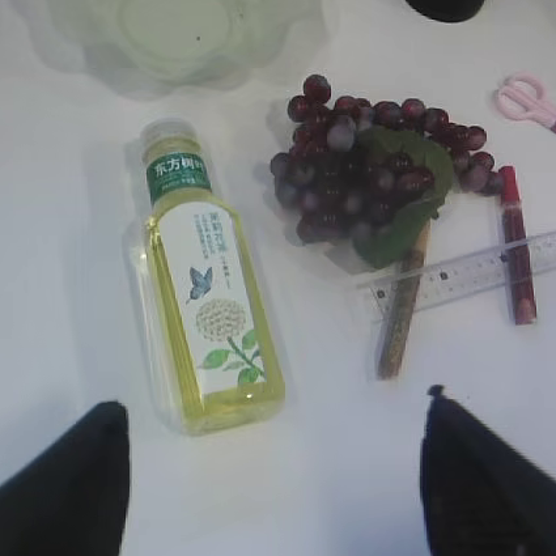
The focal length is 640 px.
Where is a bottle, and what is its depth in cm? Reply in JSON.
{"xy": [219, 340], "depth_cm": 35.6}
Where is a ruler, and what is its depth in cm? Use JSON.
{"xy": [454, 279], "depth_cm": 46.7}
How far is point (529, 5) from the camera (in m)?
0.60
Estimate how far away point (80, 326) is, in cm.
41.3
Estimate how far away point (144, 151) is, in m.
0.43
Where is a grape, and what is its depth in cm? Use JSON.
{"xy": [318, 89], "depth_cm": 45.4}
